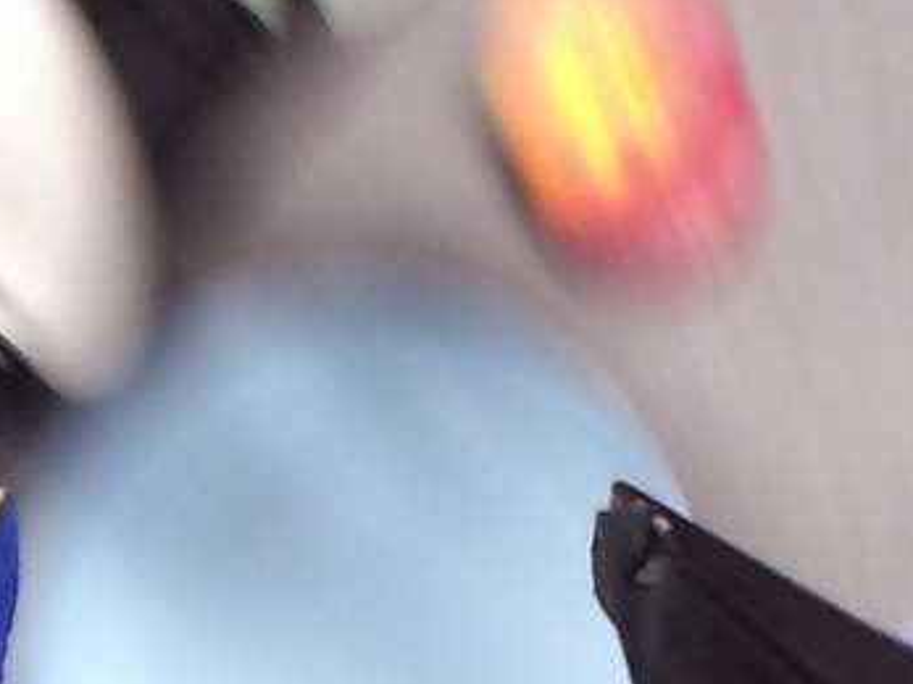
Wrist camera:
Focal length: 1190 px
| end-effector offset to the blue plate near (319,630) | right by 0.002 m / down by 0.145 m / forward by 0.178 m |
